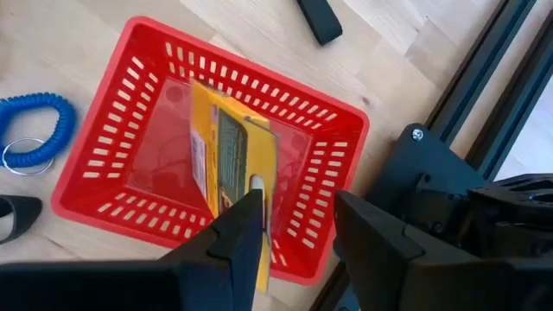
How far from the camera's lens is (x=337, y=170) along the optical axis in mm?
186

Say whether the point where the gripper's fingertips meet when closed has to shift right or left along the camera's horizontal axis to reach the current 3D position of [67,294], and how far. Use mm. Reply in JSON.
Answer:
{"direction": "left", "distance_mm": 37}

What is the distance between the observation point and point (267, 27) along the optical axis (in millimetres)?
225

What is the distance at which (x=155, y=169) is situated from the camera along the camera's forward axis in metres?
0.202

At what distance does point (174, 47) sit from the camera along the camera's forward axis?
165 millimetres

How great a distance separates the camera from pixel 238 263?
62 millimetres

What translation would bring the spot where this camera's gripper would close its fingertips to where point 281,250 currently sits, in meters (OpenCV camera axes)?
(-0.006, 0.049, 0.087)

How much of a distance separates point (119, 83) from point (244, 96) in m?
0.078

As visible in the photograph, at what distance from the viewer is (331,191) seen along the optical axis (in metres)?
0.183

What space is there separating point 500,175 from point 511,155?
0.023 metres

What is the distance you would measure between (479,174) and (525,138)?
8.3 centimetres

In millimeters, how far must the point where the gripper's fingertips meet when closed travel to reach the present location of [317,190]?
92

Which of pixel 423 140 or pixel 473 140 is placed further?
pixel 473 140

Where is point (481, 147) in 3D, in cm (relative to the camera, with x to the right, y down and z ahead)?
(18.4, -0.5, 24.8)

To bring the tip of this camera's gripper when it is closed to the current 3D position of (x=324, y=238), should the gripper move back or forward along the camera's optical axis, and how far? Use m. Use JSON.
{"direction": "forward", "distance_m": 0.062}

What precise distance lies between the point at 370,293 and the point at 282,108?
0.146 meters

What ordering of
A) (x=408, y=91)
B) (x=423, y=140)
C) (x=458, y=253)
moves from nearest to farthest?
(x=458, y=253)
(x=423, y=140)
(x=408, y=91)

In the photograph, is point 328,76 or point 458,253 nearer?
point 458,253

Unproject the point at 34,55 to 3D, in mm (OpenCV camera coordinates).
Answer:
(-163, -66, 189)

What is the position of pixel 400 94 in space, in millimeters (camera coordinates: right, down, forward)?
(112, -52, 250)

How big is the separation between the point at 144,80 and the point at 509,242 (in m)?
0.207

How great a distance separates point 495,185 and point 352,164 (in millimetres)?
73

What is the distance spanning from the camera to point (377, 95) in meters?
0.245

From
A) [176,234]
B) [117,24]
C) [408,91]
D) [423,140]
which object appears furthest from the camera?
[408,91]

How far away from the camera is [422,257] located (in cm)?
6.0

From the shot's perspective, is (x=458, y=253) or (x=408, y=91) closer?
(x=458, y=253)

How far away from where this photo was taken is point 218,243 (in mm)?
64
